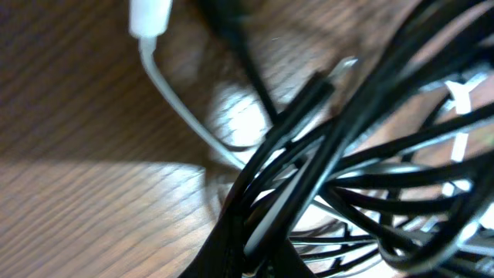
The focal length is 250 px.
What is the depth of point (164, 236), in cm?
12.6
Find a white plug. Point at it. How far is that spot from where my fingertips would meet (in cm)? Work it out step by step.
Where the fingertips would meet: pixel (246, 228), depth ≈ 9.5 cm
White plug: pixel (150, 11), depth ≈ 8.0 cm
Forward = object depth − fingertip depth = 8.0 − 9.5 = -1.5 cm
Right of the fingertips ≈ -3.1 cm
Down from the fingertips ≈ -7.5 cm
Total distance = √(forward² + right² + down²) = √((-1.5)² + (-3.1)² + (-7.5)²) = 8.3 cm
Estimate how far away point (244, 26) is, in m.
0.091
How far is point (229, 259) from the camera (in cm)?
6.7
